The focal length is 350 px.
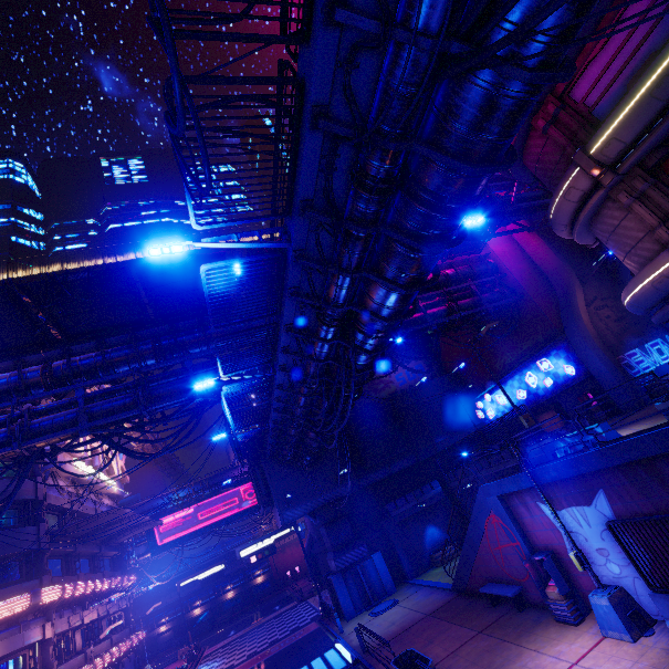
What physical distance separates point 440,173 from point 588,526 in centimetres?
1189

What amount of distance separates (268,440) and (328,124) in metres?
21.3

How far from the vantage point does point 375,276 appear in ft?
30.7

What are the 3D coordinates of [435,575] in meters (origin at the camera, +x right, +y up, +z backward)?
(6.90, -16.50, -23.90)

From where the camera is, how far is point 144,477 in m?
73.8

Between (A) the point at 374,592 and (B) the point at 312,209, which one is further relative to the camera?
(A) the point at 374,592

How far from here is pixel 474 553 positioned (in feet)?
55.1

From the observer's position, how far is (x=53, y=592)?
2038cm

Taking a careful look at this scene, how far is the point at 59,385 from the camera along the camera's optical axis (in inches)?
689

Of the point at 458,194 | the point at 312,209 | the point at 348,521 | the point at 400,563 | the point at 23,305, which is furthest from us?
the point at 348,521

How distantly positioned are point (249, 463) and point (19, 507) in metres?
14.2

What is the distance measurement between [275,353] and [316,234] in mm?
6280

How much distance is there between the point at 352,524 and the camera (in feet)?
93.5

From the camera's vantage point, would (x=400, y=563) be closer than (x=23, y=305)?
No

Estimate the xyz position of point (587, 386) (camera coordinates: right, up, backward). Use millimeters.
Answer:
(17156, -3517, -23806)

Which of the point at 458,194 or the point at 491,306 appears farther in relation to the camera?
the point at 491,306

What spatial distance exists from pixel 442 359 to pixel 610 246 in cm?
2344

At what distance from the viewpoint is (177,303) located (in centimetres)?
1928

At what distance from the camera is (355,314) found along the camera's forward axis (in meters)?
11.5

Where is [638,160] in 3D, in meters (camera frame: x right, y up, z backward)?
(10.59, 6.04, -12.36)

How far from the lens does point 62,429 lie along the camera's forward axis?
16.3 m

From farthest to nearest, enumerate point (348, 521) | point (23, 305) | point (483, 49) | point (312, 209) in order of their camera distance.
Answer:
point (348, 521), point (23, 305), point (312, 209), point (483, 49)

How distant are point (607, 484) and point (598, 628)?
4683mm
